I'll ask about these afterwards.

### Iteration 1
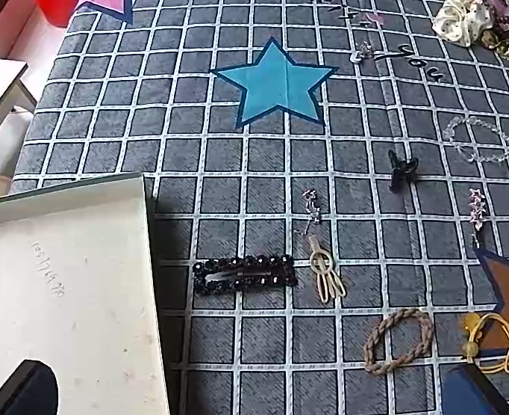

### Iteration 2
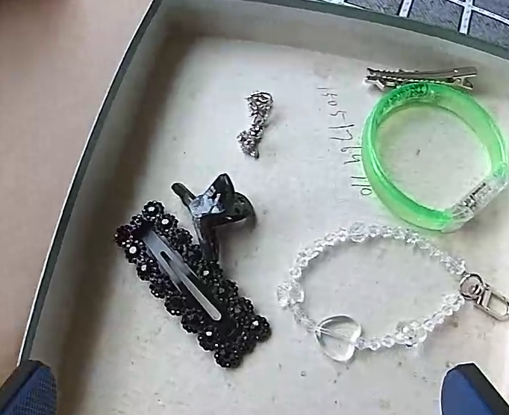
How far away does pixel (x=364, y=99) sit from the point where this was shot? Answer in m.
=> 0.234 meters
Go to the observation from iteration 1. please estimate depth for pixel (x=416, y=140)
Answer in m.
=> 0.438 meters
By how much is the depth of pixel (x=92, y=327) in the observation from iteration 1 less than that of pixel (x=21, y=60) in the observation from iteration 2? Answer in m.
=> 0.075 meters
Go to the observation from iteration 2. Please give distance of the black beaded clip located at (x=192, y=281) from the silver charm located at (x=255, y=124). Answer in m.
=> 0.083 meters
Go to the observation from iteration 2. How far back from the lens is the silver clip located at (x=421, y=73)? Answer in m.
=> 0.232 meters
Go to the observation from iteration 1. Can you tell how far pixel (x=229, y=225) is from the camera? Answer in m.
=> 0.394 meters
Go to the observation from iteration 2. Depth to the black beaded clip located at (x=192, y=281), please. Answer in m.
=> 0.198 meters
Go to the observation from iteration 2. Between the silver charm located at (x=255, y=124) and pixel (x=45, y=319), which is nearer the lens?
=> pixel (x=45, y=319)
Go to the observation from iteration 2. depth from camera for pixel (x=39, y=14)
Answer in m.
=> 0.445 meters
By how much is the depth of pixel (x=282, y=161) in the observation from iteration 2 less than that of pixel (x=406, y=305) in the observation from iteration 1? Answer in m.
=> 0.135 meters
